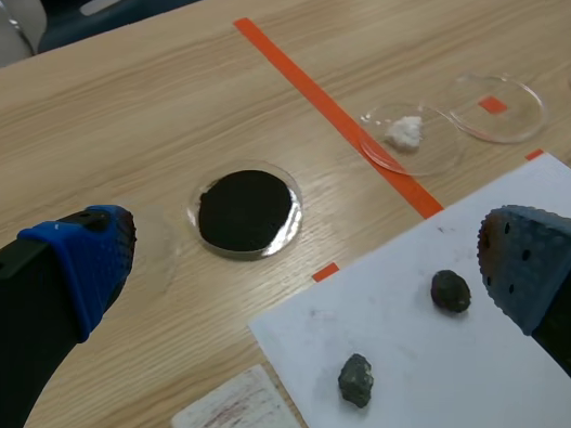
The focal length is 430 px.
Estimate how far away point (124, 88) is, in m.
0.432
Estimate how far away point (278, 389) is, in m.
0.261
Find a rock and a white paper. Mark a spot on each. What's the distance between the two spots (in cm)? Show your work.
Rock: pixel (355, 379), depth ≈ 24.5 cm
White paper: pixel (474, 405), depth ≈ 25.3 cm
Offset across the image ≈ 7.5 cm
Depth offset = 25.3 - 24.5 = 0.8 cm
Distance = √(offset across the image² + depth offset²) = √(7.5² + 0.8²) = 7.5 cm
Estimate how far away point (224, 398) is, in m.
0.247
